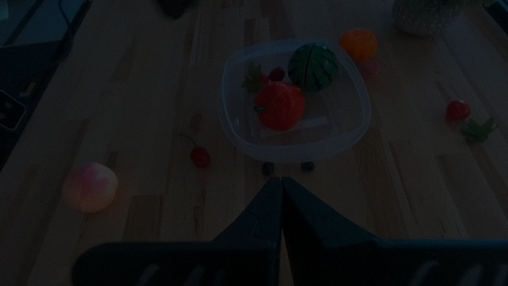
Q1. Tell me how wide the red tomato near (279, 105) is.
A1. 6.1 cm

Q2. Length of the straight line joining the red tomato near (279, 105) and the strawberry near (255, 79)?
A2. 7.2 cm

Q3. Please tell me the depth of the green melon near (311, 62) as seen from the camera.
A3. 32.0 cm

